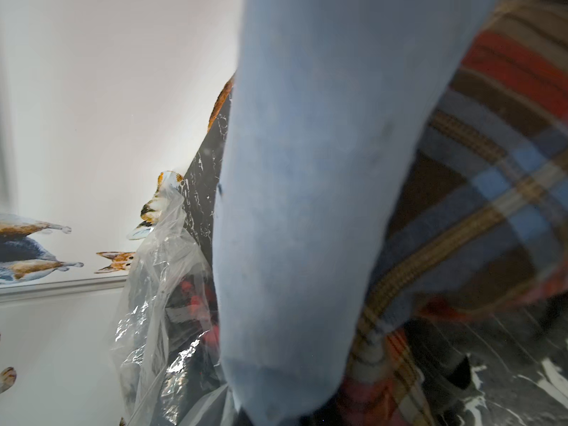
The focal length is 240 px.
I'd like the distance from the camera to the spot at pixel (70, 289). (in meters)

I'd estimate 0.752 m.

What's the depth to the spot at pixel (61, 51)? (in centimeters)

Around 29.5 cm.

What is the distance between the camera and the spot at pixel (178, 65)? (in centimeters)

34.5 cm.

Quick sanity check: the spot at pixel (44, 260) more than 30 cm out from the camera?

Yes

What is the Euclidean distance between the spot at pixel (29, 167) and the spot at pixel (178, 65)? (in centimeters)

Around 30.6 cm.

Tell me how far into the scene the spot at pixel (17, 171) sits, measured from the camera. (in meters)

The depth is 0.409 m.

